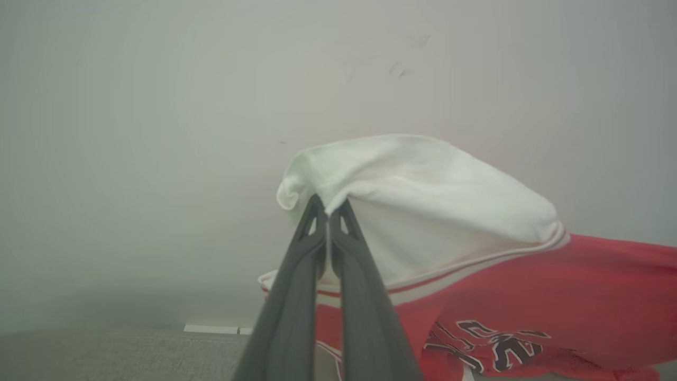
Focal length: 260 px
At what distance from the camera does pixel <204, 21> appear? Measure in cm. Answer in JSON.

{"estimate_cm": 23.5}

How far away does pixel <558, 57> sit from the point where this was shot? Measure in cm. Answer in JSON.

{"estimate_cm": 24.6}

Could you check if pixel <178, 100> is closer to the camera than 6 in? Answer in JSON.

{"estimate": false}

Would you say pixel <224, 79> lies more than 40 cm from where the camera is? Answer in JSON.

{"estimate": false}

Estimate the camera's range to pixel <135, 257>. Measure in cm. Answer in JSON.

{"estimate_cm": 37.3}

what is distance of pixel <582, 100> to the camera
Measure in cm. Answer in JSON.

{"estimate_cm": 26.5}

